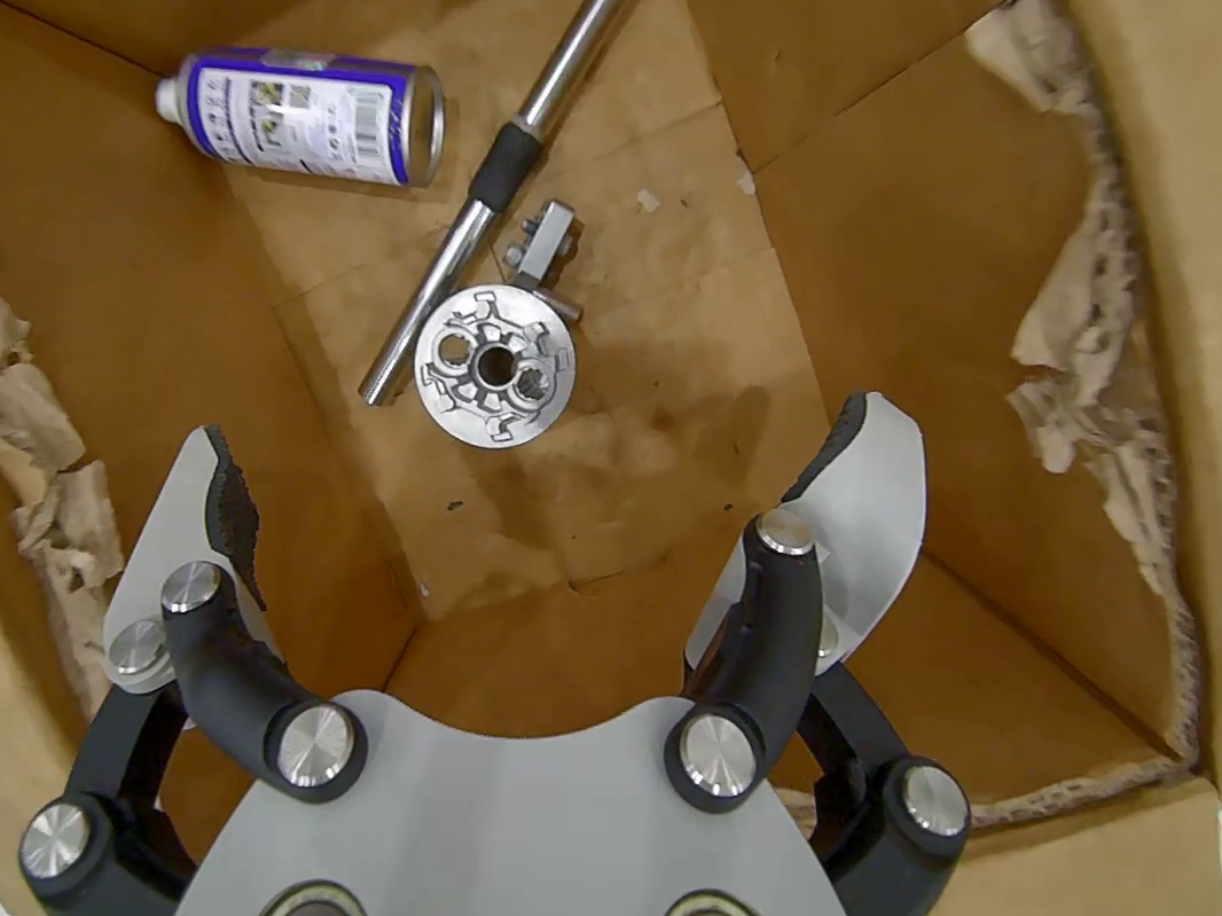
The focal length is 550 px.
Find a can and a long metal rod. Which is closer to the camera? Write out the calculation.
Can: at (342, 116), depth ≈ 20.1 cm
Long metal rod: at (546, 108), depth ≈ 22.4 cm
Comparison: 20.1 < 22.4
Answer: can
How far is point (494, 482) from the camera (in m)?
0.263
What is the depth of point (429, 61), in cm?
23.4
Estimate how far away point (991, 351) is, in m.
0.115
